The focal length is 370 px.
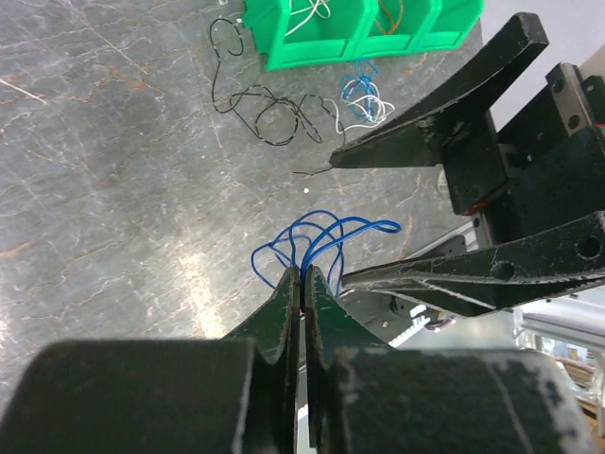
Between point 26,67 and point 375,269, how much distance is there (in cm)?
32.2

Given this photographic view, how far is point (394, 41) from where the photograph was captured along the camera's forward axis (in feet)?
1.580

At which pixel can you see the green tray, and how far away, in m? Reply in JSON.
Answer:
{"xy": [312, 52], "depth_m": 0.411}

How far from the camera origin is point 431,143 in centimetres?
22.3

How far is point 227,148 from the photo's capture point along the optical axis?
0.402 m

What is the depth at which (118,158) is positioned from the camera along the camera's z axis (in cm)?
34.1

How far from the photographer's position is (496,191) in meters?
0.203

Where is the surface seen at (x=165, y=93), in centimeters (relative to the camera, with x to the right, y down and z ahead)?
(-14.0, -13.2, 36.1)

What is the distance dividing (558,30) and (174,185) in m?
0.679

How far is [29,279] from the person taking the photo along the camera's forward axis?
0.307 meters

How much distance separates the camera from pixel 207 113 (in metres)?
0.386

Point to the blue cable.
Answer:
[321,232]

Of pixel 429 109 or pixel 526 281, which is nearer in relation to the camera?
pixel 526 281

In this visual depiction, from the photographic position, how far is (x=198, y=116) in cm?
38.2

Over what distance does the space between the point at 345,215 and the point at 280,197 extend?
0.107m

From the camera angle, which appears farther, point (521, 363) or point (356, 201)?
point (356, 201)

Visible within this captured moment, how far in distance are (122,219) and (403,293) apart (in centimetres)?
27.1

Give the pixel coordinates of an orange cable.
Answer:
[392,14]

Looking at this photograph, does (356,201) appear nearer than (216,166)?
No

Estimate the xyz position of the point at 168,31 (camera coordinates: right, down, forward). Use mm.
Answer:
(-137, -192, 359)

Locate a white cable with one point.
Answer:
(314,8)
